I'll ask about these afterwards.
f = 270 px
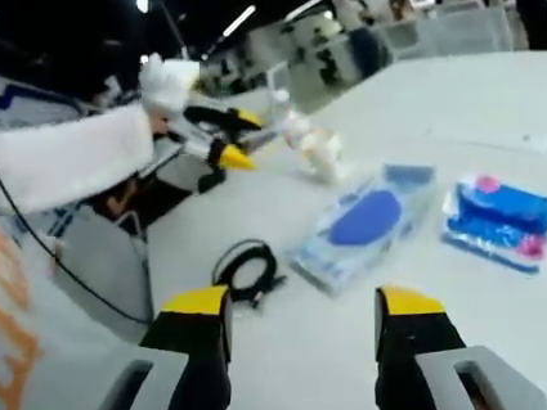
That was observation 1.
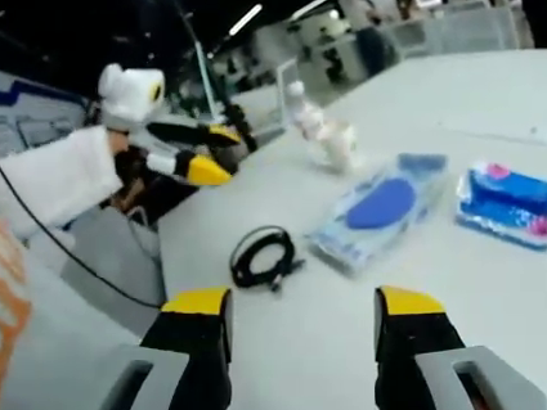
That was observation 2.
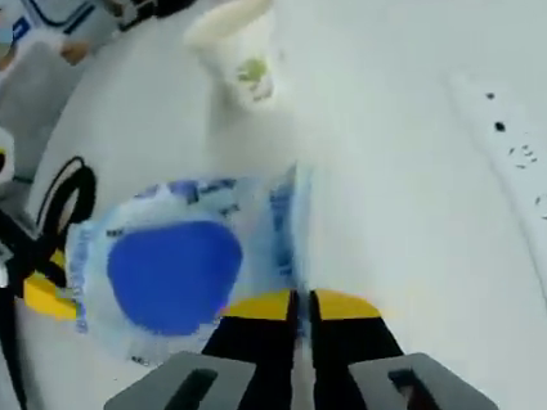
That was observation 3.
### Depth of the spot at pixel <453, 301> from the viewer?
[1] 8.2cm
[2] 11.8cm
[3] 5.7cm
[2] 11.8cm

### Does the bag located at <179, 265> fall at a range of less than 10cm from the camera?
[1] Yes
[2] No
[2] No

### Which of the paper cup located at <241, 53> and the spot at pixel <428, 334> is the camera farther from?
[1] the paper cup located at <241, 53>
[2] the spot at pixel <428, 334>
[1] the paper cup located at <241, 53>

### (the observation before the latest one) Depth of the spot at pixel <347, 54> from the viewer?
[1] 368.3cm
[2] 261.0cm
[1] 368.3cm

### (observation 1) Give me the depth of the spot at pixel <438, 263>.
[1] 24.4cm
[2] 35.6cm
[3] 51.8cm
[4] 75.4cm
[1] 24.4cm

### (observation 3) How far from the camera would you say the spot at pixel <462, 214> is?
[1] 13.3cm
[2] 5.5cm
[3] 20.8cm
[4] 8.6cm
[1] 13.3cm

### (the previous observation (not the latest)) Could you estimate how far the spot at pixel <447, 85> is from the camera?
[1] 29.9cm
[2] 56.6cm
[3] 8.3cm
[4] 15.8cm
[2] 56.6cm

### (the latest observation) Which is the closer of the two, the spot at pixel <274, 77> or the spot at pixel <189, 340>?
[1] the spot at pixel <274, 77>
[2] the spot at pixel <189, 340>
[2] the spot at pixel <189, 340>

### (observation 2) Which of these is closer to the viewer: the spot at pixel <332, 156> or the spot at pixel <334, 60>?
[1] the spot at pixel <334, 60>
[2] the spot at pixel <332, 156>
[2] the spot at pixel <332, 156>

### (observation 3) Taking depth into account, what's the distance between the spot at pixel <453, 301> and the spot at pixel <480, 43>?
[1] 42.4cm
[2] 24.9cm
[2] 24.9cm

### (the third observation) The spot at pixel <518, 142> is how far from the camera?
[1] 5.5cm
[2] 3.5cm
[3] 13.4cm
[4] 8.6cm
[3] 13.4cm

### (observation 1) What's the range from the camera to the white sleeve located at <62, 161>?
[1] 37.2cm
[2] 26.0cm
[2] 26.0cm

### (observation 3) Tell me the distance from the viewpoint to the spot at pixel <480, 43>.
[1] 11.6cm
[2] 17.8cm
[2] 17.8cm

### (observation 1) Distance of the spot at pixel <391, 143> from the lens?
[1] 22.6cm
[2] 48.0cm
[2] 48.0cm

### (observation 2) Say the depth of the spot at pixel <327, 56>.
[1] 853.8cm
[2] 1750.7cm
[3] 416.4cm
[3] 416.4cm

